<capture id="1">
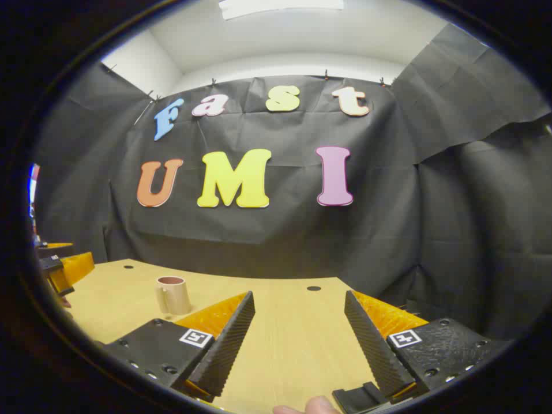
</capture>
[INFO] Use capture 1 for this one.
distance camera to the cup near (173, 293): 15in
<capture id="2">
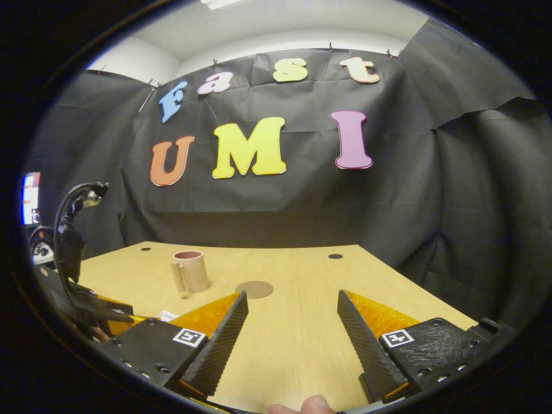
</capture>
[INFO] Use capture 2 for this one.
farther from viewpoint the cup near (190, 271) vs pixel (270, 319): the cup near (190, 271)
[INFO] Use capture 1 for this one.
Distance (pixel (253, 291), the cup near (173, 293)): 13in
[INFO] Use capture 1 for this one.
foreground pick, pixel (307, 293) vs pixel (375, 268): pixel (307, 293)
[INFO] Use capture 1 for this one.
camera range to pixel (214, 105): 38in
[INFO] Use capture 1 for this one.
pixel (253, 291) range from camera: 24in
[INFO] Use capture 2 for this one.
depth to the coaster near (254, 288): 17in
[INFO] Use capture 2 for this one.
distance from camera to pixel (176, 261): 15in
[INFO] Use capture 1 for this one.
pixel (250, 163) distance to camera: 34in
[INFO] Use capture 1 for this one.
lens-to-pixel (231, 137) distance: 36in
